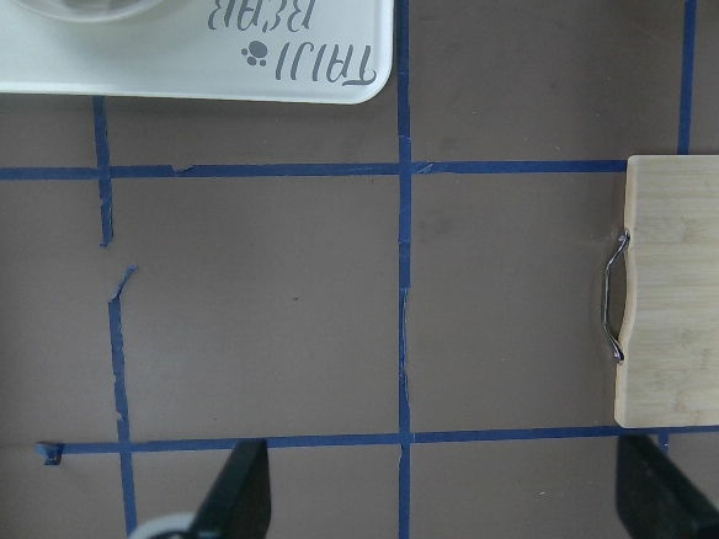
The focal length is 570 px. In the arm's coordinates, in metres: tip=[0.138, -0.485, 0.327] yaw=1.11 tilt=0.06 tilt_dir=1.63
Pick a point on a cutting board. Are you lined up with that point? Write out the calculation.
Cutting board: pixel (704, 326)
Where the gripper would land: (391, 281)
Error right in the picture ≈ 0.266 m
Error up in the picture ≈ -0.046 m
Picture right, in the arm's axes = (cos(yaw), sin(yaw)) = (cos(1.11), sin(1.11)) = (0.445, 0.896)
Picture up, in the arm's axes = (-sin(yaw), cos(yaw)) = (-0.896, 0.445)
Move = error right × picture right + error up × picture up = 0.266 × (0.445, 0.896) + (-0.046) × (-0.896, 0.445) = (0.160, 0.218) m
Goal = tip + move = (0.138, -0.485) + (0.160, 0.218) = (0.298, -0.267) m
Distance to move = √(0.160² + 0.218²) = 0.270 m
Lined up (within 0.02 m)? 0.270 ≥ 0.02, so no
